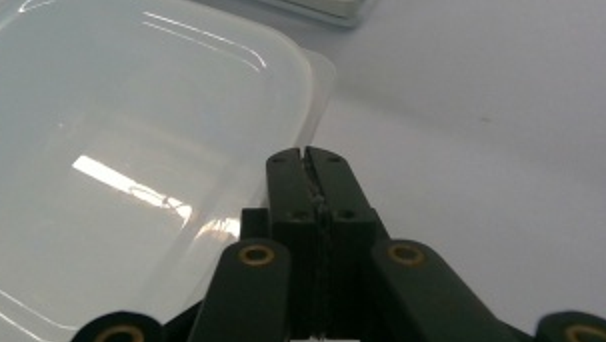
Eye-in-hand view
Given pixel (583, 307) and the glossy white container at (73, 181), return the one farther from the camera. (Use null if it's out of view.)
glossy white container at (73, 181)
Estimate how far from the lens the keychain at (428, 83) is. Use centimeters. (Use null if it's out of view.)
null
